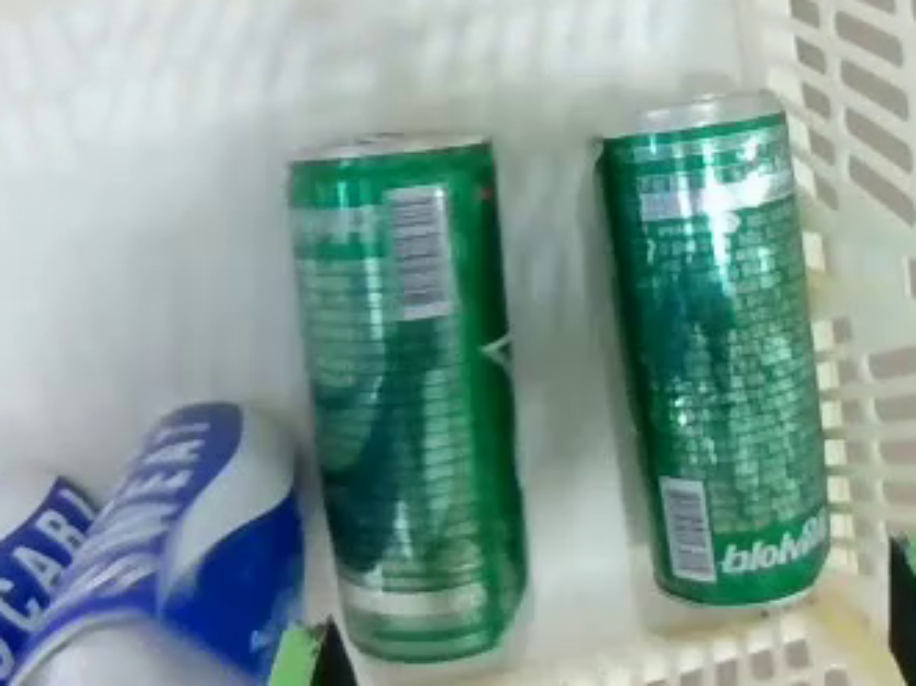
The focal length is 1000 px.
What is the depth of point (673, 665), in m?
0.285
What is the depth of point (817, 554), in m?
0.259
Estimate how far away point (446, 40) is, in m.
0.265
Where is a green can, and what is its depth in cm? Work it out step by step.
Location: (394, 211)
Edge pixels: (313, 406), (509, 390)
Apparent span = √((509 − 313)² + (406 − 390)²) = 197 px
Physical span ≈ 4.7 cm
Depth = focal length × physical span / apparent span = 1000 × 4.7 / 197 = 23.9 cm
